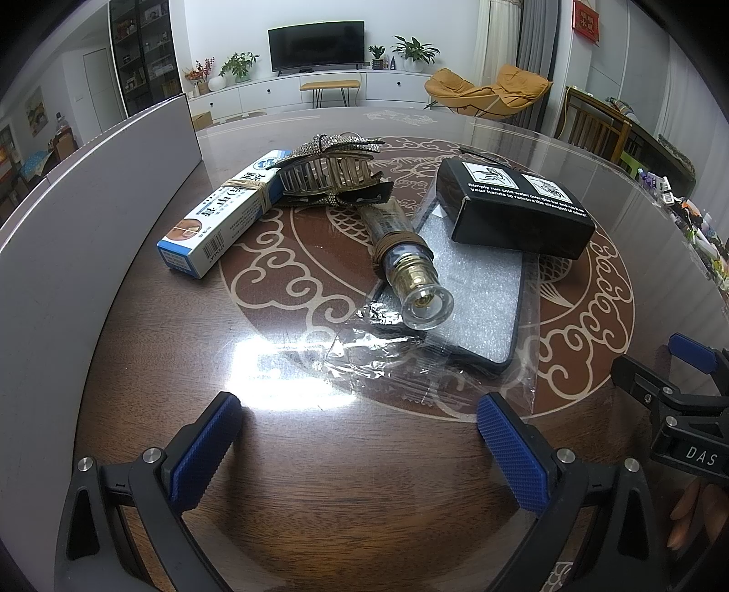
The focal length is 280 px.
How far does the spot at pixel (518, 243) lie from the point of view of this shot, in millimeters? 167mm
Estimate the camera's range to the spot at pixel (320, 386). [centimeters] 13.0cm
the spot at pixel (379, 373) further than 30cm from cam no
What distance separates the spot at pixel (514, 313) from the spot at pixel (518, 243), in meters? 0.056m
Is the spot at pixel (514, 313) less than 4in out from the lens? no
